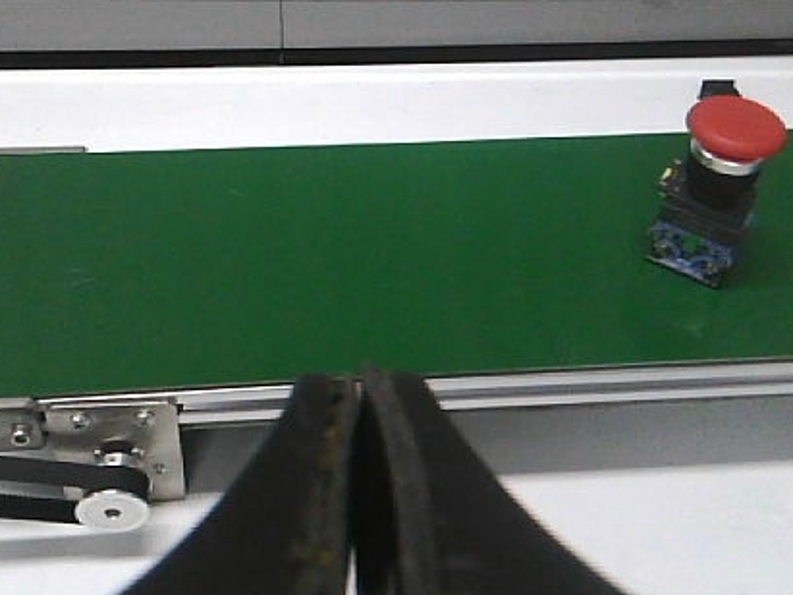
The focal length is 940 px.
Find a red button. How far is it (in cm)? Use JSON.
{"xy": [732, 126], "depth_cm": 39.0}
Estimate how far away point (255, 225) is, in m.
0.43
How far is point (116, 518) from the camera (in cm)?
37.0
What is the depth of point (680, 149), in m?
0.49
